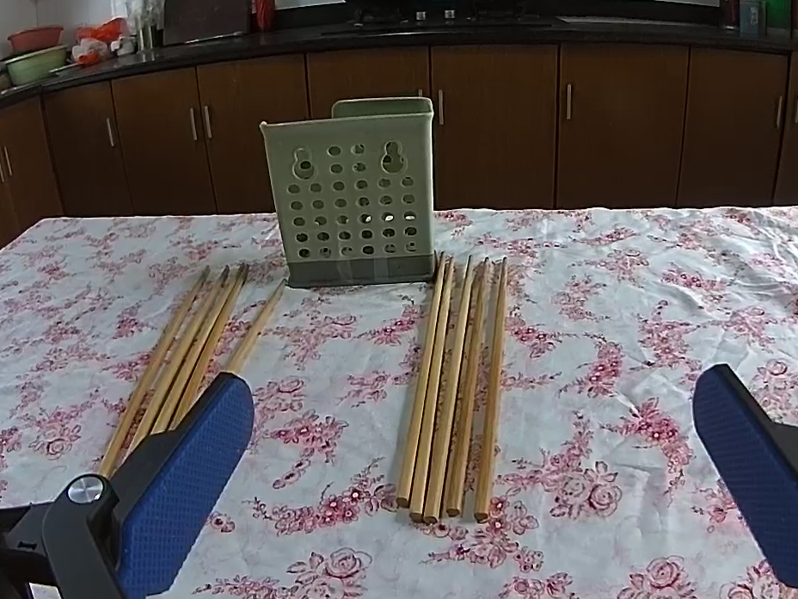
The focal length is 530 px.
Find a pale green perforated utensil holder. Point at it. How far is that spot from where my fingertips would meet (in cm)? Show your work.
Where the fingertips would meet: pixel (479, 368), depth ≈ 12.9 cm
Pale green perforated utensil holder: pixel (352, 200), depth ≈ 41.2 cm
Ahead = object depth − fingertip depth = 41.2 − 12.9 = 28.3 cm
Right of the fingertips ≈ -9.8 cm
Down from the fingertips ≈ -5.4 cm
Straight-line distance = √(ahead² + right² + down²) = √(28.3² + (-9.8)² + (-5.4)²) = 30.4 cm
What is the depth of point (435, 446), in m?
0.28
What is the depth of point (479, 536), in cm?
22.1
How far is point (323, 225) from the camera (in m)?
0.42
